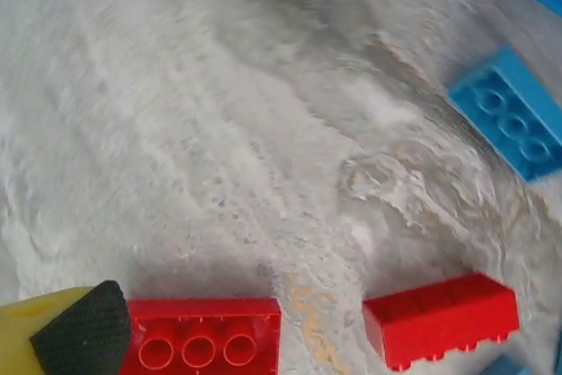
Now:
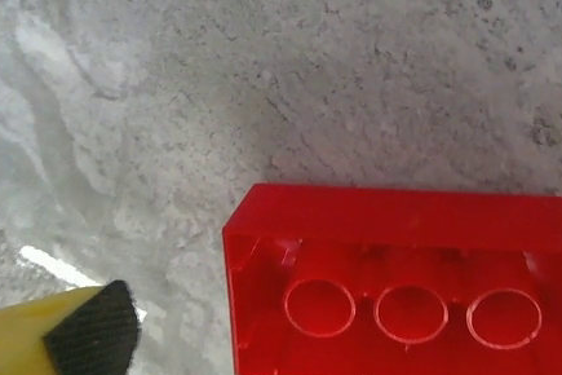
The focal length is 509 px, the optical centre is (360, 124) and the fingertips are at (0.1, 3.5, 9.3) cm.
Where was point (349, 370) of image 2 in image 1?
out of view
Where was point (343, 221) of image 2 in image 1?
[169, 312]
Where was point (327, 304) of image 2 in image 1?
[160, 353]
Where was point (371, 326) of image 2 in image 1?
[180, 365]
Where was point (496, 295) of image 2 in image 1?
[236, 338]
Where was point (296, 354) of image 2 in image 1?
out of view
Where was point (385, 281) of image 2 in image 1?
[187, 337]
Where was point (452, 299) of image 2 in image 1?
[217, 344]
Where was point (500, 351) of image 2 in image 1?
[238, 366]
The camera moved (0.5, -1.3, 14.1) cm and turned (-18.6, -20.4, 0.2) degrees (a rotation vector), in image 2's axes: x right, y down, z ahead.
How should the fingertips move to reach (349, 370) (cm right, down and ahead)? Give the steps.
In image 1: out of view, so can't triangulate
Depth by eye ≈ 9.3 cm
Right of the camera = (x − centre x) × depth ÷ focal length = (349 − 360) × 9.3 ÷ 509 = -0.2 cm
Down from the camera = (y − centre y) × depth ÷ focal length = (370 − 124) × 9.3 ÷ 509 = 4.5 cm
Offset = (right, down, depth) − fingertips = (-0.2, 4.5, 9.3) − (0.1, 3.5, 9.3) = (-0.3, 1.0, 0.0) cm
Between the fingers? yes
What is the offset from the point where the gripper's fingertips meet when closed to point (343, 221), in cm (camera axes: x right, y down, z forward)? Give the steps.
In image 1: (169, 312)
Lens distortion: small
With the camera's turn undone = (169, 312) rotated by (18.6, 20.4, -0.2) degrees = (365, 132)
Parallax in y = 132 − 221 = -89 px
Pixels from centre = 132 − 124 = 8 px
Depth = (focal length × move down − pixels from centre × move ahead) ÷ parallax = (509 × (-1.3) − 8 × 14.1) ÷ (-89) = (-661.7 − 112.8) ÷ (-89) = -774.5 ÷ (-89) = 8.7 cm
Right of the camera = (x − centre x) × depth ÷ focal length = (343 − 360) × 8.7 ÷ 509 = -0.3 cm
Down from the camera = (y − centre y) × depth ÷ focal length = (221 − 124) × 8.7 ÷ 509 = 1.7 cm
Offset = (right, down, depth) − fingertips = (-0.3, 1.7, 8.7) − (0.1, 3.5, 9.3) = (-0.4, -1.8, -0.6) cm
Between the fingers? no
